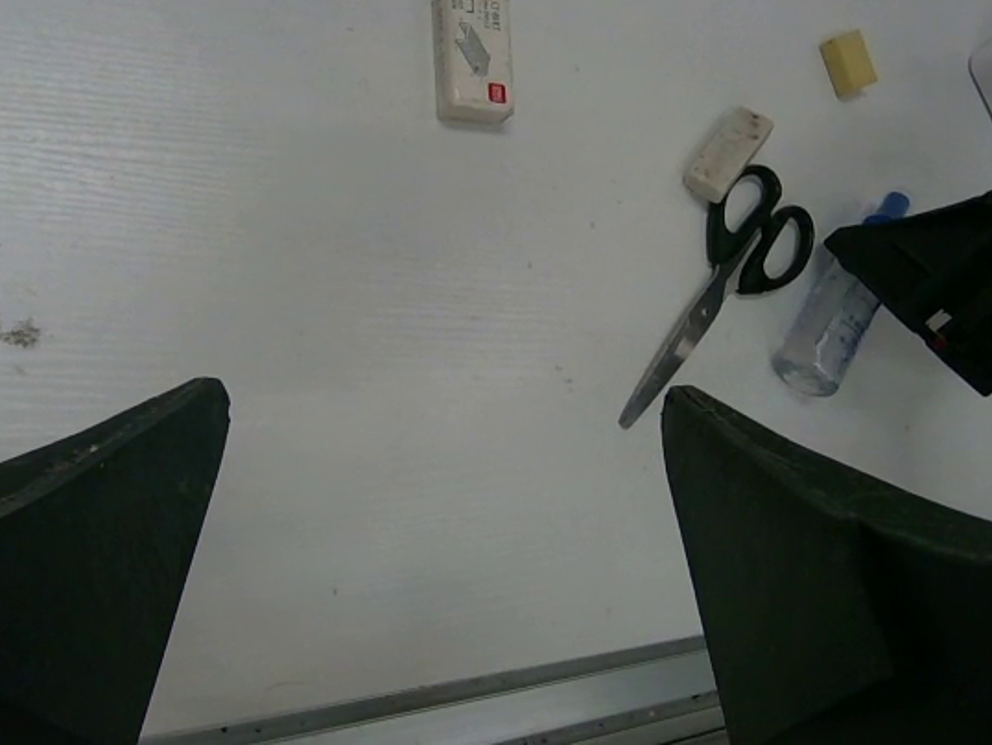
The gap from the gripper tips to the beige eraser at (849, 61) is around 37 cm.
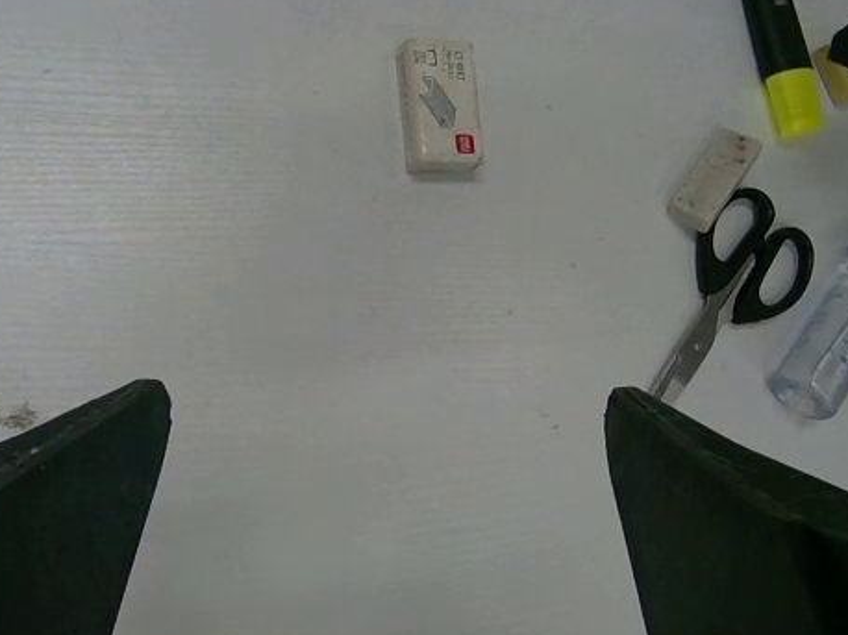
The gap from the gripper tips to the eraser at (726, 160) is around 27 cm.
